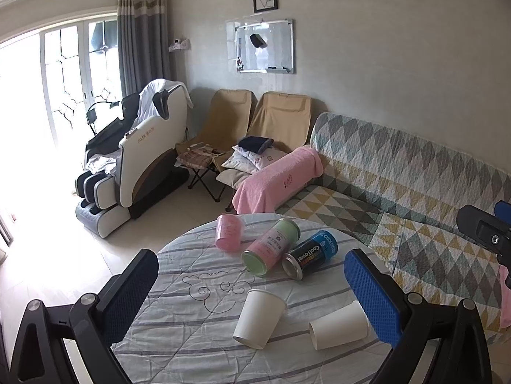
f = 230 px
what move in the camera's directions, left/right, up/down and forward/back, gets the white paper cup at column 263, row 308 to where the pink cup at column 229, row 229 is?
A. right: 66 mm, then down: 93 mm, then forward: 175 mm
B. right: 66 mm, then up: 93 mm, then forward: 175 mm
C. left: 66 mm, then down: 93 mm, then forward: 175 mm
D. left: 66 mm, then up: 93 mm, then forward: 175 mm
D

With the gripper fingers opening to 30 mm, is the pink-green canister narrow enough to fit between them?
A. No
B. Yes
A

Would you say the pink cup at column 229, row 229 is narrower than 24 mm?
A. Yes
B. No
B

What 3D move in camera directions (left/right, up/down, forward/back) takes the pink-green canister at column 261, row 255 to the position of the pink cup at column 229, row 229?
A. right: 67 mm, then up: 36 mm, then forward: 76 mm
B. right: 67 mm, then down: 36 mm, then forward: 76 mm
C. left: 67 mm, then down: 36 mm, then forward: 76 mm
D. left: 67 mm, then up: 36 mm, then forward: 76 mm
D

